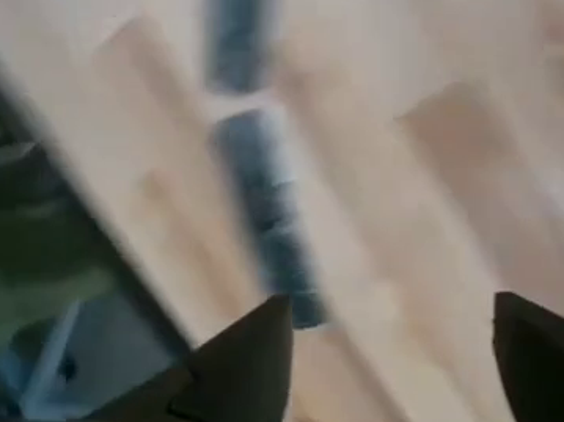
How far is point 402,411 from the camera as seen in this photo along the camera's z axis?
29.0 cm

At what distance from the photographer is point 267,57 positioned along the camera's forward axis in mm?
263

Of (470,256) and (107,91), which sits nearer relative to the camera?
(470,256)

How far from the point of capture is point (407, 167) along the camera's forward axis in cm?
25.3

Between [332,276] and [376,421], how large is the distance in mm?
96

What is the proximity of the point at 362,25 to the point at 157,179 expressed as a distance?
14.3 centimetres

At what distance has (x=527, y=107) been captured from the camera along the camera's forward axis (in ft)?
0.742

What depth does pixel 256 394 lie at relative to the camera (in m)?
0.077

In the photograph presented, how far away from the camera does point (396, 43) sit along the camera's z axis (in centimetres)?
24.0

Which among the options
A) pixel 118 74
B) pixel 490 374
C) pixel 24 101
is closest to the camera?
pixel 490 374

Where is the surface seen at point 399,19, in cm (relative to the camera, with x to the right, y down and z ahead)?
(5.6, -9.0, 23.7)

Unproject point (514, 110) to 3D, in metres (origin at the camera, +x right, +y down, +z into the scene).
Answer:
(0.109, -0.048, 0.228)

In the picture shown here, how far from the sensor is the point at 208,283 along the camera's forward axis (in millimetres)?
312

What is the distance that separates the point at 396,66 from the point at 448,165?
0.054m

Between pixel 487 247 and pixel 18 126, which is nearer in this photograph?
pixel 487 247

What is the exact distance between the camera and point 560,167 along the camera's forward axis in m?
0.227

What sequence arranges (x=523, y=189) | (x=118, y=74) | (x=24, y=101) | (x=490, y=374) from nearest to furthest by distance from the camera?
(x=523, y=189) < (x=490, y=374) < (x=118, y=74) < (x=24, y=101)

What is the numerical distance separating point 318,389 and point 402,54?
198 millimetres

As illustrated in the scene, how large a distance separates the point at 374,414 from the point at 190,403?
26.3 cm

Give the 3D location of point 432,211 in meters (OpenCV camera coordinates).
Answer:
(0.078, 0.000, 0.254)

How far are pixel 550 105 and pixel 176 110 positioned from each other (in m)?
0.192

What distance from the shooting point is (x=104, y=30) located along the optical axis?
0.291 m

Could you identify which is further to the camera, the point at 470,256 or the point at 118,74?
the point at 118,74
